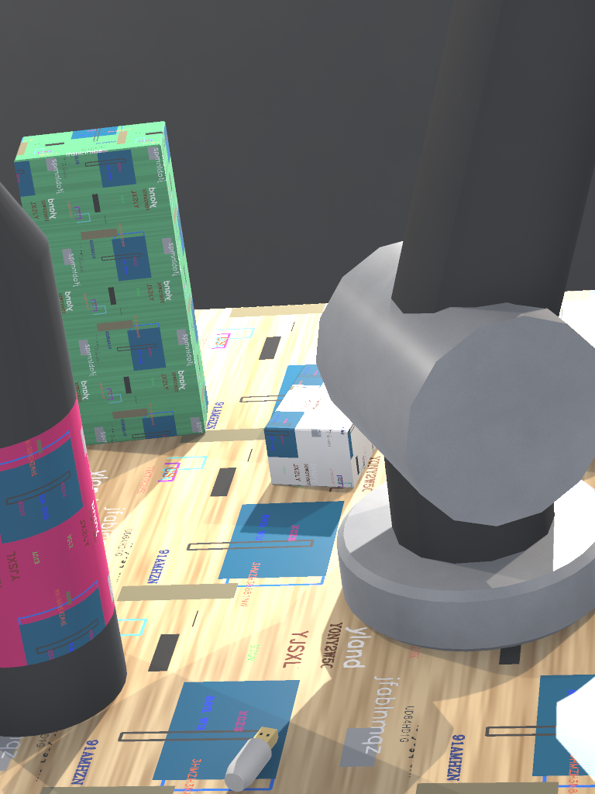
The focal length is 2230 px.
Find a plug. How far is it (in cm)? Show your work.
Pixel: (251, 760)
Endpoints: (241, 750), (263, 767)
Apparent span = √((263 - 241)² + (767 - 750)²) = 28 px
True span ≈ 1.3 cm
Distance = focal length × true span / apparent span = 2230 × 1.3 / 28 = 103.5 cm
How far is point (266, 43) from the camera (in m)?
1.666
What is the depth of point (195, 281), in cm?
176.5
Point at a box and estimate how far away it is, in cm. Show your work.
Pixel: (119, 277)
Endpoints: (87, 130), (135, 439)
Apparent span = √((135 - 87)² + (439 - 130)²) = 313 px
True span ≈ 18.8 cm
Distance = focal length × true span / apparent span = 2230 × 18.8 / 313 = 133.9 cm
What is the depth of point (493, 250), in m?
1.034
